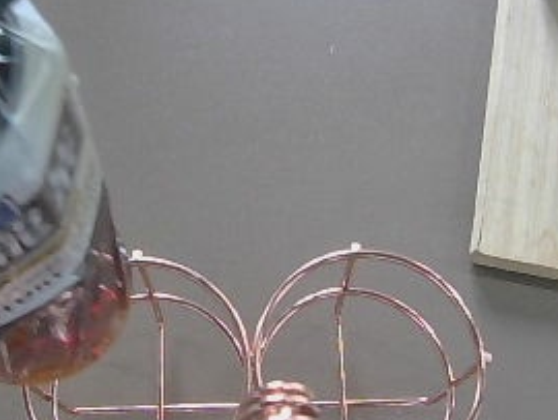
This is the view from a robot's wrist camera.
Operator: Estimate the distance from the camera to the surface at (116, 363). (in meters) Digits only.
Robot: 0.475
Operator: What's the camera's distance to the surface at (426, 160)? (in meters) Digits only.
Robot: 0.523
Operator: how far is it the surface at (486, 325) to the surface at (445, 168)
(in meters) Digits only.
Robot: 0.087
Operator: dist the surface at (426, 160) to the surface at (116, 363)? (in meters) Digits only.
Robot: 0.196
Operator: how far is the surface at (542, 390) from the surface at (141, 385) in real life
(in meters) Digits only.
Robot: 0.197
Operator: the depth at the surface at (234, 56)? (in meters) Digits only.
Robot: 0.541
Operator: Depth estimate for the surface at (141, 385), please. (in meters) Digits only.
Robot: 0.472
